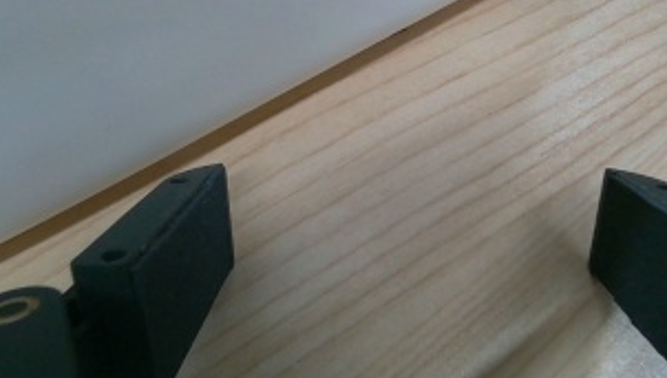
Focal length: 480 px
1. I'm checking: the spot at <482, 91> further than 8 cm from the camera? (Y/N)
Y
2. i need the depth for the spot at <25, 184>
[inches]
Approximately 3.9 in
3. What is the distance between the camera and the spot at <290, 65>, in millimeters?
Approximately 111 mm
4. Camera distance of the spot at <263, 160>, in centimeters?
Approximately 11.9 cm
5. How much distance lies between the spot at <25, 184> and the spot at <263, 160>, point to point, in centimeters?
Approximately 4.9 cm
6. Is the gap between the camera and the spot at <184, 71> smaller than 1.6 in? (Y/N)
N
